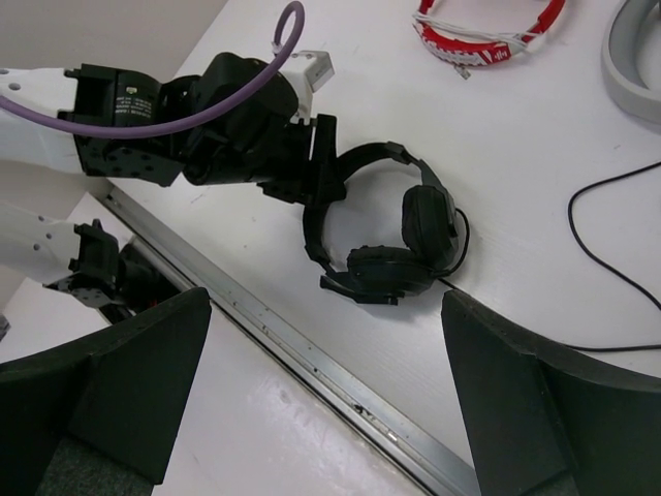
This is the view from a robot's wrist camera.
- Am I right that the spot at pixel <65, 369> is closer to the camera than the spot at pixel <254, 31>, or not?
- yes
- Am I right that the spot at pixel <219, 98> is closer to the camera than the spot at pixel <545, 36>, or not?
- yes
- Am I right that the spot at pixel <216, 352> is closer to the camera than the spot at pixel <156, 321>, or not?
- no
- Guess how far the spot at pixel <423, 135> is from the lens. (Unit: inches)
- 19.8 inches
